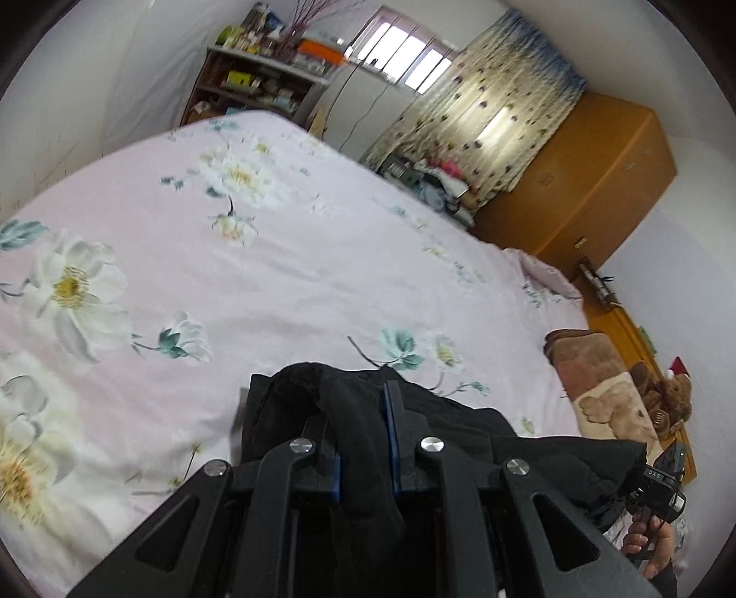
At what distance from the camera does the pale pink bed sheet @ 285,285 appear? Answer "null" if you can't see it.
38.5 centimetres

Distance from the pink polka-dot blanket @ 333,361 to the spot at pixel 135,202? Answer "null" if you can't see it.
null

